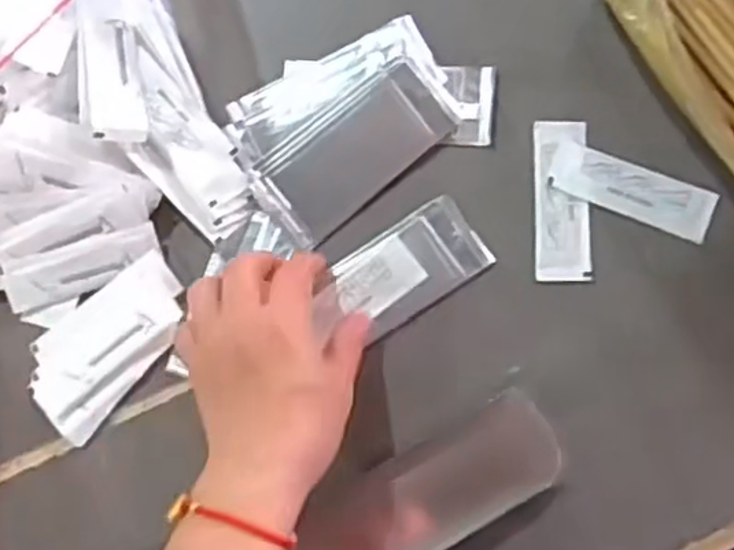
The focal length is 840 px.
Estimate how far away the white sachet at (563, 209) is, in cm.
48.1
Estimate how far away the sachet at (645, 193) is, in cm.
48.1
